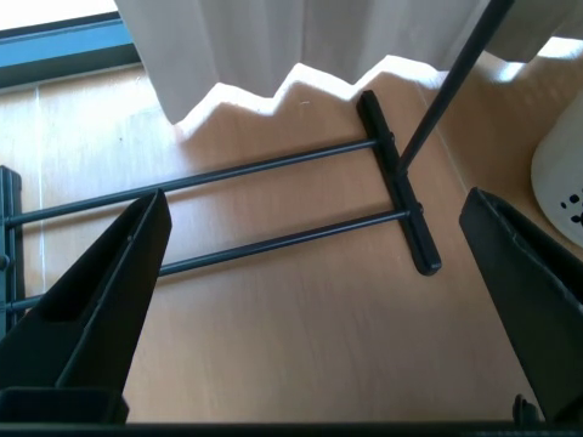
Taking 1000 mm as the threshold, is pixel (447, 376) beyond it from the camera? No
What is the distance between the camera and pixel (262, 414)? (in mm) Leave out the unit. 665
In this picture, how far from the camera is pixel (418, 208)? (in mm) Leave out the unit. 777
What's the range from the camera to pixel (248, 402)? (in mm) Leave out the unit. 674
